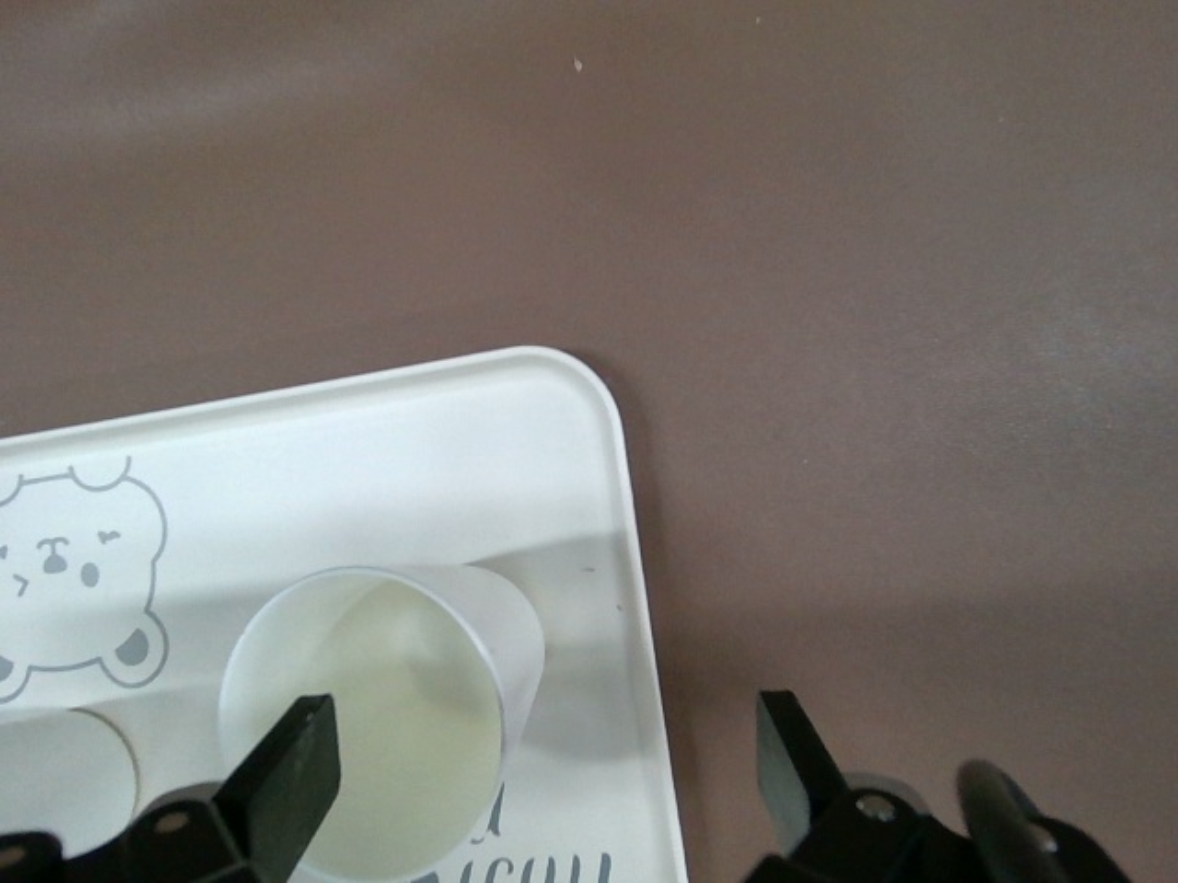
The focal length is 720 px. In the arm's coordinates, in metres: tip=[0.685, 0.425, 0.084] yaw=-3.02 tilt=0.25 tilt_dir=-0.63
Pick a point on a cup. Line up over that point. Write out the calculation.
Cup: pixel (427, 653)
Where the gripper would land: (605, 629)
Offset right in the image ≈ -0.064 m
Offset up in the image ≈ -0.009 m
Image right, in the arm's axes = (cos(yaw), sin(yaw)) = (cos(-3.02), sin(-3.02)) = (-0.993, -0.121)
Image up, in the arm's axes = (-sin(yaw), cos(yaw)) = (0.121, -0.993)
Move = offset right · image right + offset up · image up = -0.064 · (-0.993, -0.121) + (-0.009) · (0.121, -0.993) = (0.062, 0.017) m
Goal = tip + move = (0.685, 0.425) + (0.062, 0.017) = (0.747, 0.442) m
Distance to move = √(0.062² + 0.017²) = 0.064 m
Lined up already (within 0.02 m)? 0.064 ≥ 0.02, so no
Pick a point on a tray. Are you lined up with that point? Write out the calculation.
Tray: pixel (485, 458)
Where the gripper would land: (605, 629)
Offset right in the image ≈ -0.043 m
Offset up in the image ≈ 0.060 m
Image right, in the arm's axes = (cos(yaw), sin(yaw)) = (cos(-3.02), sin(-3.02)) = (-0.993, -0.121)
Image up, in the arm's axes = (-sin(yaw), cos(yaw)) = (0.121, -0.993)
Move = offset right · image right + offset up · image up = -0.043 · (-0.993, -0.121) + 0.060 · (0.121, -0.993) = (0.050, -0.054) m
Goal = tip + move = (0.685, 0.425) + (0.050, -0.054) = (0.735, 0.371) m
Distance to move = √(0.050² + (-0.054)²) = 0.074 m
Lined up (within 0.02 m)? 0.074 ≥ 0.02, so no
